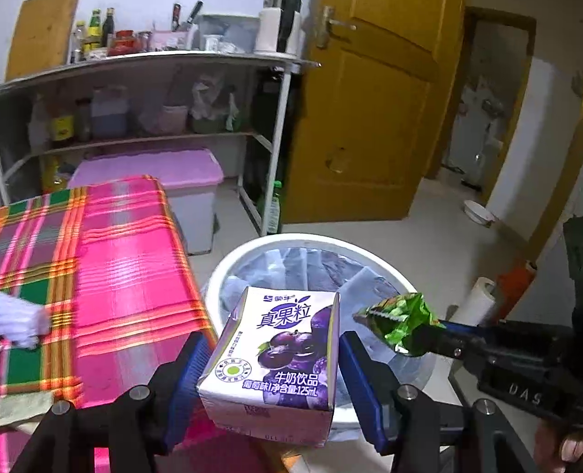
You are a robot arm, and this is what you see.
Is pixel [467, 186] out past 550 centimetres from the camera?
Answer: no
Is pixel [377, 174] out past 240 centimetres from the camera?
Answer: no
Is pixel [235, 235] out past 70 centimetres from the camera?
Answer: yes
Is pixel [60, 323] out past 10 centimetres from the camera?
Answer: yes
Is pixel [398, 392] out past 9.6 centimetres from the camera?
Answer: no
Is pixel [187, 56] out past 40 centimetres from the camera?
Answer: yes
